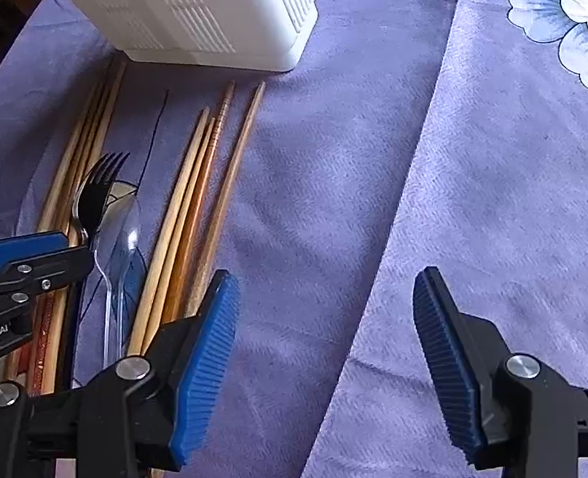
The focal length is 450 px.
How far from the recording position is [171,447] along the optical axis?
0.070 m

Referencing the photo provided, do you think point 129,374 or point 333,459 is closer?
point 129,374

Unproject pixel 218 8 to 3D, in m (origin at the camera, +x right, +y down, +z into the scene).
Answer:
(-0.038, -0.109, 0.193)

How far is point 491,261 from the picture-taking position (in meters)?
0.176

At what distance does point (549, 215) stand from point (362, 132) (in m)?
0.097

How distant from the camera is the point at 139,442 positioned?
2.77 inches

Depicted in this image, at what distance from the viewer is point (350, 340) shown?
18.6 centimetres

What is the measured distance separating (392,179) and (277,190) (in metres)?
0.056

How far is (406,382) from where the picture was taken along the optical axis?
0.568 feet

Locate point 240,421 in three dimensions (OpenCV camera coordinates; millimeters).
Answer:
(-25, 83, 190)

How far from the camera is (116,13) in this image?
8.68 inches

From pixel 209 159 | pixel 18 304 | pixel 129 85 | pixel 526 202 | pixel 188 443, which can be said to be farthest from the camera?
pixel 129 85

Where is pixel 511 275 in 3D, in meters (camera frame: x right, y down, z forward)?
(0.090, 0.018, 0.172)

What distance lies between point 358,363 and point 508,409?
0.110m

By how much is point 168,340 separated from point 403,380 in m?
0.112

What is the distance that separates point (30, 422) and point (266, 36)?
19.7 centimetres

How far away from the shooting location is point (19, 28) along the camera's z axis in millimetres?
1740

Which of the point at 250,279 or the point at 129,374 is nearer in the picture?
the point at 129,374

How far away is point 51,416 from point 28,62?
1.250 feet

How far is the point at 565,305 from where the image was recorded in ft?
0.528

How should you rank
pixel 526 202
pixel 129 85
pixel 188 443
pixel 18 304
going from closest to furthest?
pixel 188 443 → pixel 18 304 → pixel 526 202 → pixel 129 85

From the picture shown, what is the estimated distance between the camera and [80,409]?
0.234 feet

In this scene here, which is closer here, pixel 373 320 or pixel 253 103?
pixel 373 320
